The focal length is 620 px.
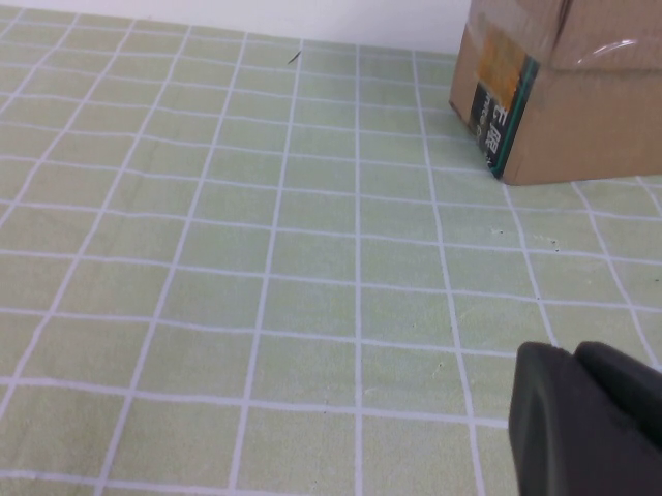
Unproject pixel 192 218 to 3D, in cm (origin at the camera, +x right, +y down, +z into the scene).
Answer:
(-7.5, -2.1, 34.8)

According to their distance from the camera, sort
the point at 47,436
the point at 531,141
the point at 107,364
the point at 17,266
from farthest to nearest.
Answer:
the point at 531,141 > the point at 17,266 > the point at 107,364 > the point at 47,436

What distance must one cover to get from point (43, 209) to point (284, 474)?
20.7 cm

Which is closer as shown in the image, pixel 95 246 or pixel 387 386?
pixel 387 386

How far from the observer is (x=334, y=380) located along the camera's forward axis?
270 millimetres

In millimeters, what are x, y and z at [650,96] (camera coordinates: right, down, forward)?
(185, -92, 362)

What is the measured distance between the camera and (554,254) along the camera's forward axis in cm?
34.3

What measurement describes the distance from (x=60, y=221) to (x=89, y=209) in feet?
0.055

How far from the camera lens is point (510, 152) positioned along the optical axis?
1.244ft

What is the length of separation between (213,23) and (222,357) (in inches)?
14.09

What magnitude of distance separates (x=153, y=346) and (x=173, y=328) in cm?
1.3

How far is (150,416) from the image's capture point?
0.826 feet

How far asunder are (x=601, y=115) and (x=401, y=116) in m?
0.136

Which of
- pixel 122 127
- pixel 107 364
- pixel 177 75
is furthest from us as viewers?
pixel 177 75

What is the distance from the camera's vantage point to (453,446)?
0.250m

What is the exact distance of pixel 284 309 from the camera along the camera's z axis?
0.300 metres

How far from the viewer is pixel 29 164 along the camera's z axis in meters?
0.375

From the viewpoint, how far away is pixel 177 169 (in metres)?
0.382

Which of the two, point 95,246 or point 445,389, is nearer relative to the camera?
point 445,389

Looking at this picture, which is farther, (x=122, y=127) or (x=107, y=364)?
(x=122, y=127)

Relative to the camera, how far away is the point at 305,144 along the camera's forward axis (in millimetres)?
413

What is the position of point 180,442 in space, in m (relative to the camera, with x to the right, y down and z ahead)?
(-0.057, 0.073, 0.244)

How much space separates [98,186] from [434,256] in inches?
7.73
